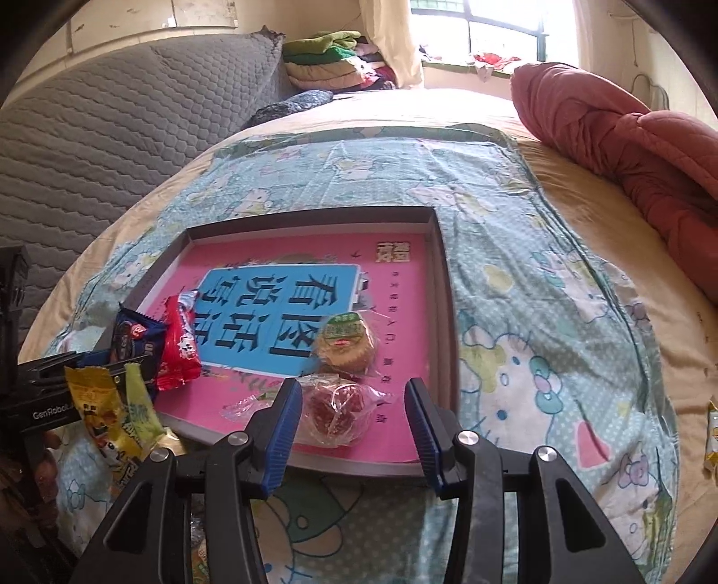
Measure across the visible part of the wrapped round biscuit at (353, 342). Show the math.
True size ~ 3.6 cm
Edges: (315, 338), (375, 345)
Size in pixels = sqrt((375 - 315)**2 + (345 - 338)**2) = 60 px
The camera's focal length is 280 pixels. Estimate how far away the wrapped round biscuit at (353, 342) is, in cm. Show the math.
Distance from the camera = focal length * true size / size in pixels = 280 * 3.6 / 60 = 16.8 cm
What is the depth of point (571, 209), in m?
0.281
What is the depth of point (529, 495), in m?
0.056
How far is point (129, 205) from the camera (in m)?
0.519
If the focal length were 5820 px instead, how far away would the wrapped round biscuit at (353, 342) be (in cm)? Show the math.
Distance from the camera = focal length * true size / size in pixels = 5820 * 3.6 / 60 = 349.2 cm
